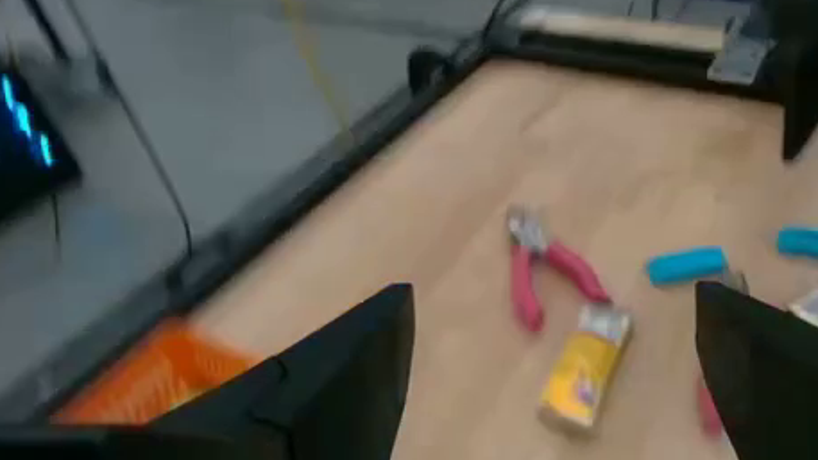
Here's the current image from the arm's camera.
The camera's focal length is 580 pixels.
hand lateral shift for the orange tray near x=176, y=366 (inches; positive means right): -8.6
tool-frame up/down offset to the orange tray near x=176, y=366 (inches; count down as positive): 6.8
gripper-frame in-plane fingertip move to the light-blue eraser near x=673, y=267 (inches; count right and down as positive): 4.8, 5.6
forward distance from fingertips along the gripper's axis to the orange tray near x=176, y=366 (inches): 8.5
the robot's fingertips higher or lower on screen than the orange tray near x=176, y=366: higher
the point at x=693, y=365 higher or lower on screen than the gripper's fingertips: lower
